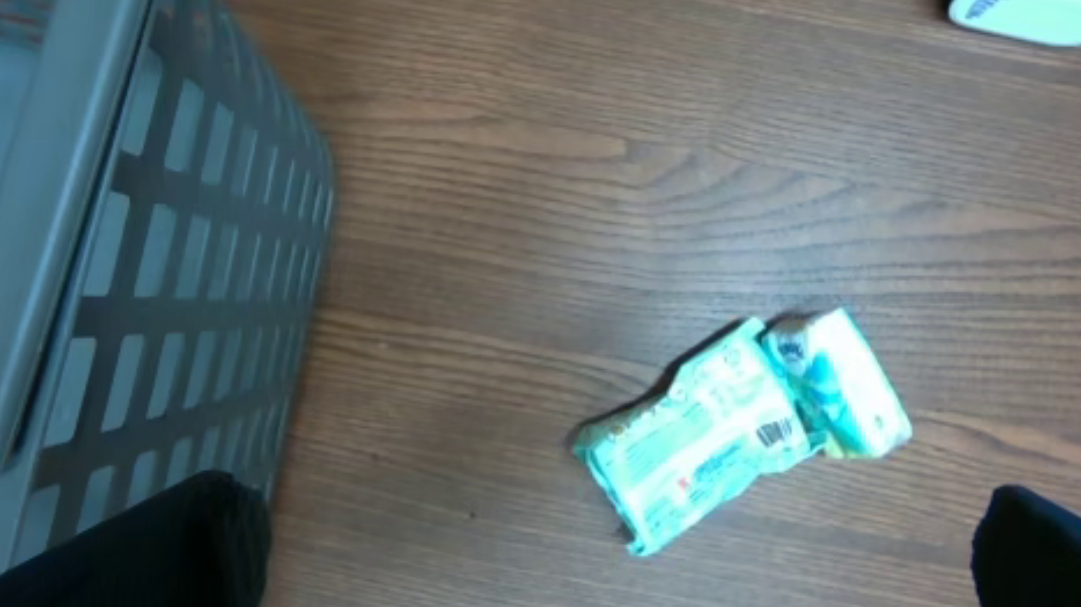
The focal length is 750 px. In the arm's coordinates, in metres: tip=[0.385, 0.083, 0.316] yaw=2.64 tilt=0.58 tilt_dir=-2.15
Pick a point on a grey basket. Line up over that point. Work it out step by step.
Grey basket: at (105, 167)
Where the gripper would land: (583, 382)
Error right in the picture ≈ -0.103 m
Error up in the picture ≈ 0.057 m
Picture right, in the arm's axes = (cos(yaw), sin(yaw)) = (cos(2.64), sin(2.64)) = (-0.877, 0.481)
Picture up, in the arm's axes = (-sin(yaw), cos(yaw)) = (-0.481, -0.877)
Move = error right × picture right + error up × picture up = -0.103 × (-0.877, 0.481) + 0.057 × (-0.481, -0.877) = (0.063, -0.100) m
New position = tip + move = (0.385, 0.083) + (0.063, -0.100) = (0.448, -0.017) m
Length of the move = √(0.063² + (-0.100)²) = 0.118 m
Lined up before the move (within 0.02 m)? 0.118 ≥ 0.02, so no
